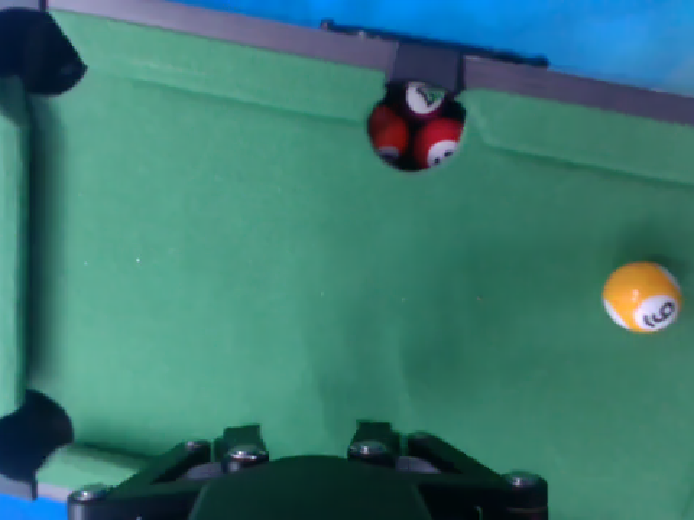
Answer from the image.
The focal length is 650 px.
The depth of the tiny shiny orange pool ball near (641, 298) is 23.2 centimetres.
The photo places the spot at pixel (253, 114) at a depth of 24.7 centimetres.
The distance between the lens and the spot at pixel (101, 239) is 27.0 centimetres.
